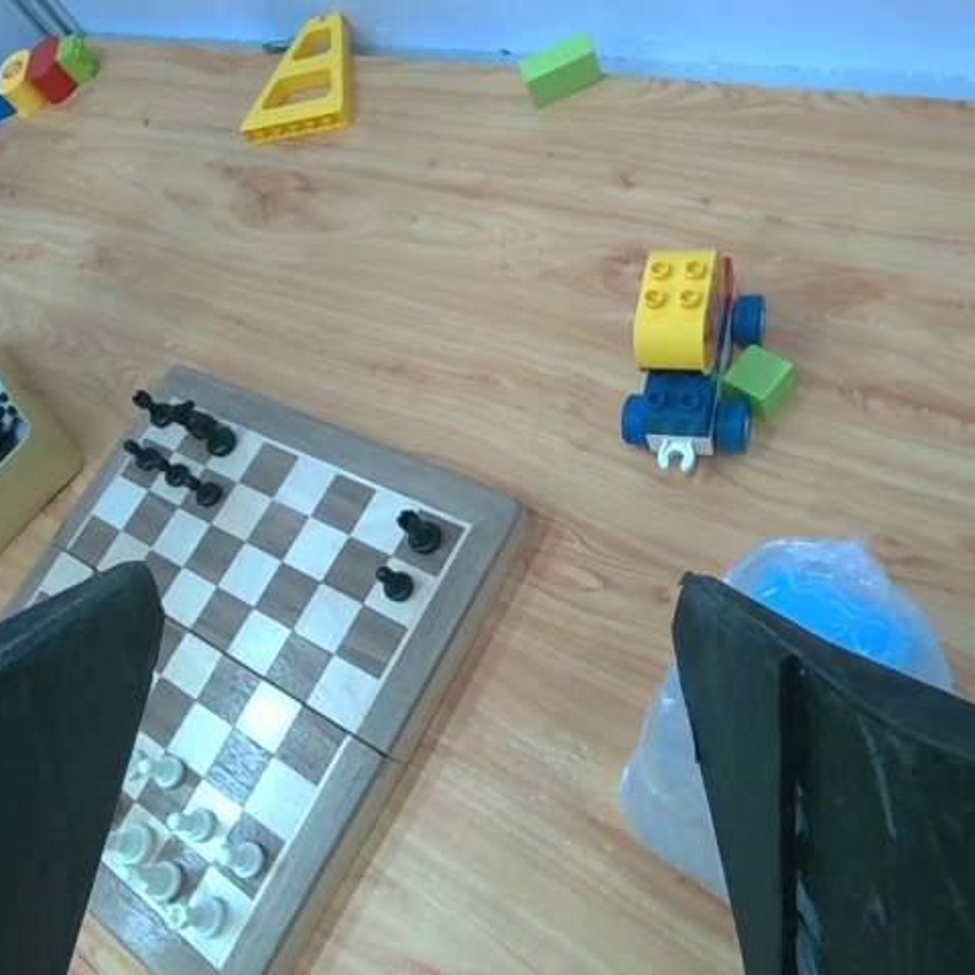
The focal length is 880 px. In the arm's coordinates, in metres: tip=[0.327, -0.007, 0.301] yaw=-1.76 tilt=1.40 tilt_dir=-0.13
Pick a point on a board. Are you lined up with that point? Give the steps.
Board: at (309, 665)
Spot straight below the gripper: (640, 810)
Offset right in the image ≈ -0.164 m
Offset up in the image ≈ 0.082 m
Image right, in the arm's axes = (cos(yaw), sin(yaw)) = (cos(-1.76), sin(-1.76)) = (-0.188, -0.982)
Image up, in the arm's axes = (-sin(yaw), cos(yaw)) = (0.982, -0.188)
Move = offset right · image right + offset up · image up = -0.164 · (-0.188, -0.982) + 0.082 · (0.982, -0.188) = (0.111, 0.146) m
Target = tip + move = (0.327, -0.007) + (0.111, 0.146) = (0.438, 0.139) m
Distance to move = √(0.111² + 0.146²) = 0.183 m
Lined up (within 0.02 m)? 0.183 ≥ 0.02, so no
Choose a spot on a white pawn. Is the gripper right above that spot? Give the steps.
White pawn: at (244, 854)
Spot straight below the gripper: (640, 810)
Offset right in the image ≈ -0.192 m
Offset up in the image ≈ -0.009 m
Image right, in the arm's axes = (cos(yaw), sin(yaw)) = (cos(-1.76), sin(-1.76)) = (-0.188, -0.982)
Image up, in the arm's axes = (-sin(yaw), cos(yaw)) = (0.982, -0.188)
Move = offset right · image right + offset up · image up = -0.192 · (-0.188, -0.982) + (-0.009) · (0.982, -0.188) = (0.027, 0.190) m
Target = tip + move = (0.327, -0.007) + (0.027, 0.190) = (0.354, 0.183) m
Distance to move = √(0.027² + 0.190²) = 0.192 m
Lined up (within 0.02 m)? 0.192 ≥ 0.02, so no
